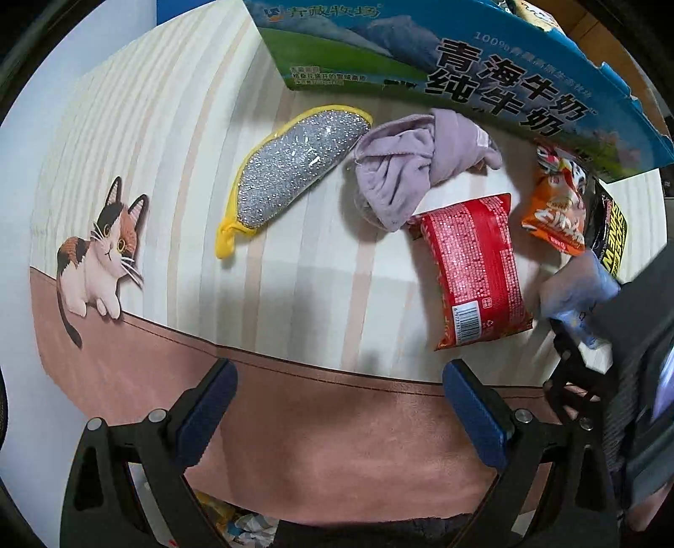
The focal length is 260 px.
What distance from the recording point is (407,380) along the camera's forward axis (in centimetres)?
18.4

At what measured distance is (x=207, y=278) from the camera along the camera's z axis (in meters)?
0.182

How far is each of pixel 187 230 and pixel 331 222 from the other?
11.7 cm

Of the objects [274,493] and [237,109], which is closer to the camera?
[237,109]

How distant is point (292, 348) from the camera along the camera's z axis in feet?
0.602

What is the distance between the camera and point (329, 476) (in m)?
0.193

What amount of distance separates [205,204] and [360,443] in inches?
9.05

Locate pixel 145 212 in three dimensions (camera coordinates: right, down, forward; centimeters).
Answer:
(-17.7, -6.7, 18.2)

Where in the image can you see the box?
(464, 63)

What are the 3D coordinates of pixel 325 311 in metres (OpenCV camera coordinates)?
(-0.009, 0.017, 0.179)

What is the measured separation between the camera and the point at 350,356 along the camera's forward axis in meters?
0.182

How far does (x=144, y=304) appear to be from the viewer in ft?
0.626

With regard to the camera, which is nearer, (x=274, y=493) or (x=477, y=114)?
(x=477, y=114)

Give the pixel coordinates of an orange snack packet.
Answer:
(556, 207)

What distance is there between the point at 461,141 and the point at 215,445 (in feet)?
1.127

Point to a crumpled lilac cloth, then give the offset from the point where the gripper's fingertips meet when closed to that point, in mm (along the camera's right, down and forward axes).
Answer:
(417, 169), offset (54, -114, 27)

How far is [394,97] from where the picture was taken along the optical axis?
0.526 feet

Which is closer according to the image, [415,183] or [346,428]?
[415,183]

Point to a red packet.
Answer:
[472, 270]

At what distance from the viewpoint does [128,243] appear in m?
0.186

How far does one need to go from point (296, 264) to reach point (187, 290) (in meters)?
0.095
